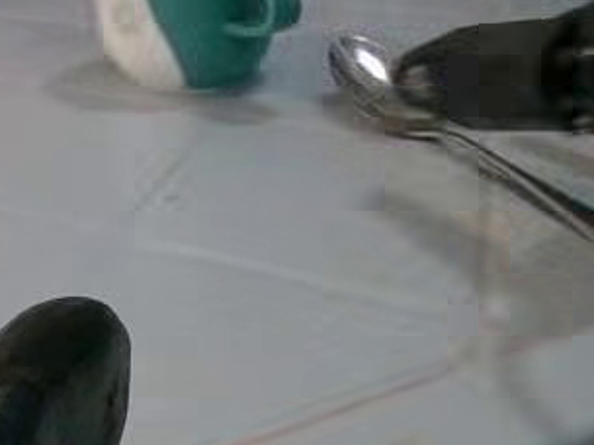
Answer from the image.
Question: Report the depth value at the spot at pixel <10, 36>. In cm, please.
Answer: 45.3 cm

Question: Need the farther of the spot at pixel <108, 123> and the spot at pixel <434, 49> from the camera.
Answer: The spot at pixel <108, 123>

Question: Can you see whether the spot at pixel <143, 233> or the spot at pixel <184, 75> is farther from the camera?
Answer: The spot at pixel <184, 75>

